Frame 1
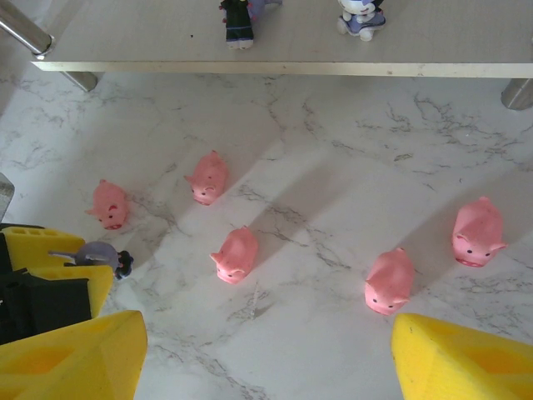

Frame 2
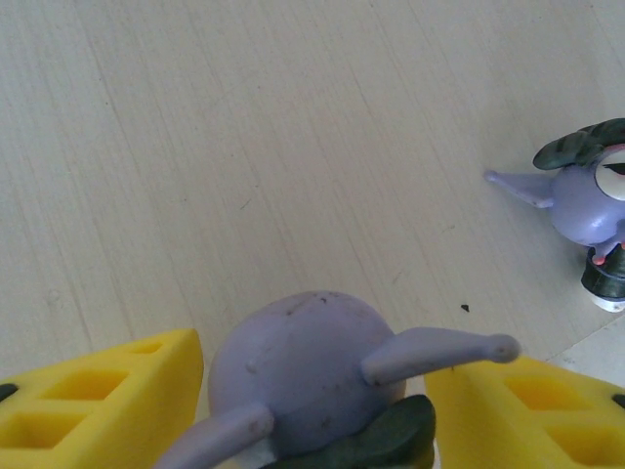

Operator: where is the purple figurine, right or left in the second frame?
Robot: Right
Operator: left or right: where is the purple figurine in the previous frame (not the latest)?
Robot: Right
